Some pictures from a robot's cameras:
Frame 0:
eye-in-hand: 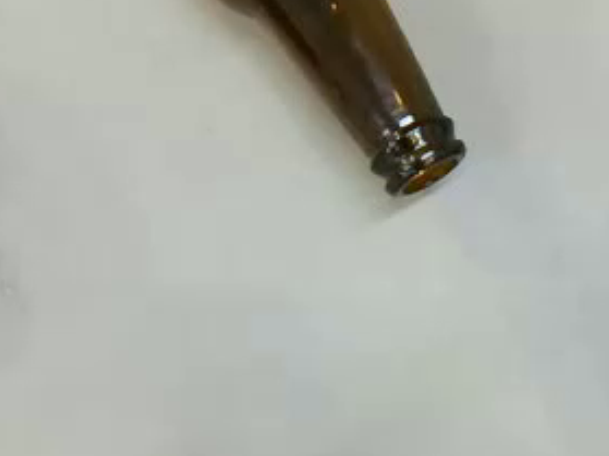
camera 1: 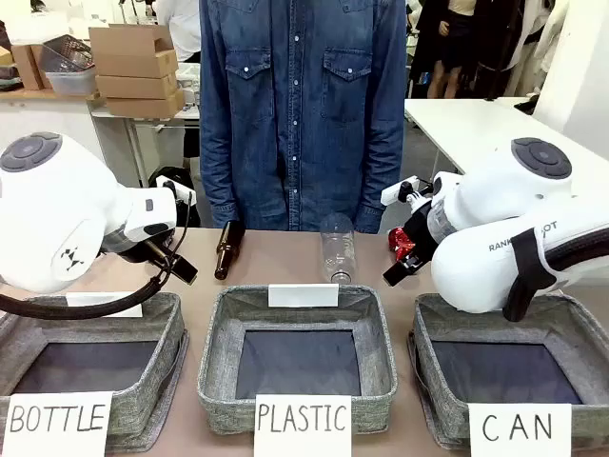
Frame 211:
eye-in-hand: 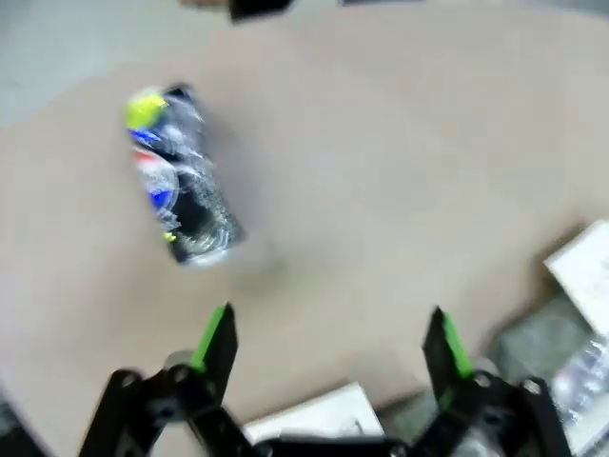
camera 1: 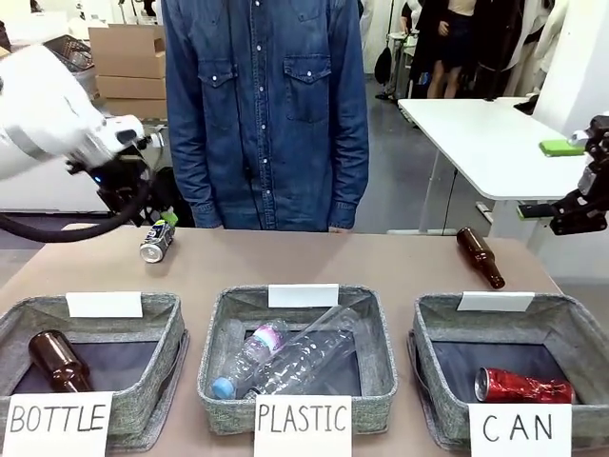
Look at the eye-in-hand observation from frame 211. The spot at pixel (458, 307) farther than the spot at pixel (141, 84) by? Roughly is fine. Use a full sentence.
The spot at pixel (458, 307) is more remote from the camera than the spot at pixel (141, 84) by 9 cm.
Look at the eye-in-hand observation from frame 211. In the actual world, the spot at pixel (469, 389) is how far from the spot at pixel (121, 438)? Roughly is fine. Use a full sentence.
The spot at pixel (469, 389) and the spot at pixel (121, 438) sit about 10 cm from each other.
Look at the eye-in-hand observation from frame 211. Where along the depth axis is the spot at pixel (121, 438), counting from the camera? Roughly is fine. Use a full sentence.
The distance from the camera to the spot at pixel (121, 438) is 7 cm.
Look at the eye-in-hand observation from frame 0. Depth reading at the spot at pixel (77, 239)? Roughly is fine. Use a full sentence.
Seen from the camera, the spot at pixel (77, 239) lies at a depth of 22 cm.
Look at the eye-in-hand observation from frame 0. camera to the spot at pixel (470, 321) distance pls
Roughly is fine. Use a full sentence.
From where the picture was taken, the spot at pixel (470, 321) is about 22 cm away.
